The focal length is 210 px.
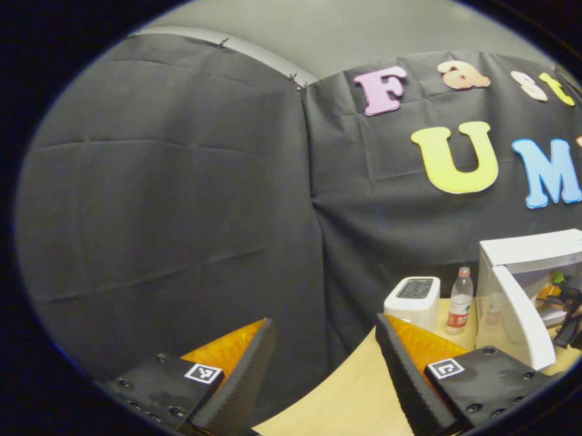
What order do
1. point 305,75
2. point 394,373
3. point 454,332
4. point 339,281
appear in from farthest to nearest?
1. point 305,75
2. point 339,281
3. point 454,332
4. point 394,373

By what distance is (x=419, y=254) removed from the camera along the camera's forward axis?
67.7cm

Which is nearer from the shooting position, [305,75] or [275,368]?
[275,368]

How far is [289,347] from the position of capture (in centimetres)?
70.2

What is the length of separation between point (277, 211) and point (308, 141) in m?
0.505

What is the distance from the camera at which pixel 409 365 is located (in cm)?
6.1

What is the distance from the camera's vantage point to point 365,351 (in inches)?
17.88

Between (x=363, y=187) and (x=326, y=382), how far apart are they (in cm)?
81.1

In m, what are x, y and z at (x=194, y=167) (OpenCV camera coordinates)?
(-0.314, -0.184, 0.604)

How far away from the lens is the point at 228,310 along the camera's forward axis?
58.6 centimetres

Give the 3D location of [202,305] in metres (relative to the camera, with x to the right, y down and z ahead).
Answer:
(-0.276, 0.288, 0.536)

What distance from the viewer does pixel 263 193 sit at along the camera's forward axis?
774 millimetres

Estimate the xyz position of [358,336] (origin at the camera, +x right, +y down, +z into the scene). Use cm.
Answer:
(34.2, 73.5, 91.2)

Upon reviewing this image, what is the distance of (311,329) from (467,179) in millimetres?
968

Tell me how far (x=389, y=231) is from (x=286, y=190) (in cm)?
46.5

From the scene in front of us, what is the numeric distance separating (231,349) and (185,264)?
522mm

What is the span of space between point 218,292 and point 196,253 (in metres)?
0.152

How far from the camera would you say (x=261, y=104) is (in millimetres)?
834

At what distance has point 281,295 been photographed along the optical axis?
73.8cm

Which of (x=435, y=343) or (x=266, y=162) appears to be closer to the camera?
(x=435, y=343)

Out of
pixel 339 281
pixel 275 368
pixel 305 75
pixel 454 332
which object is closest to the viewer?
pixel 454 332

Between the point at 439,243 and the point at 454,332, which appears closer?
the point at 454,332

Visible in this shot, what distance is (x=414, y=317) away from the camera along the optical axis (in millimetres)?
385
